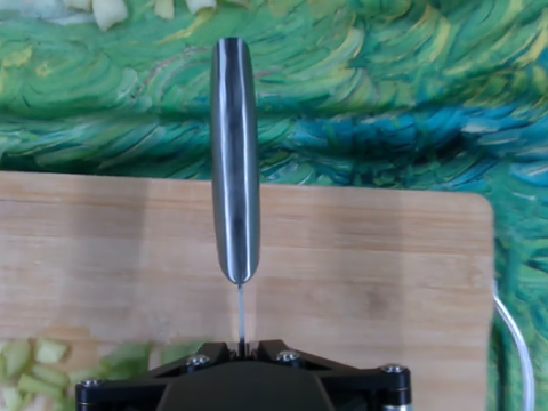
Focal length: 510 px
Out of the knife at pixel (234, 160) and the point at (130, 47), the one further from the camera is the point at (130, 47).
The segment joining the knife at pixel (234, 160) and the board at pixel (369, 263) has a length of 173 millimeters.
Comparing how far the point at (246, 186) and the point at (138, 262) are from the camera, the nearer is the point at (246, 186).
The camera is separated from the board at pixel (369, 263) by 317 millimeters.
The distance between the lens and the point at (309, 242) is 316 millimeters.
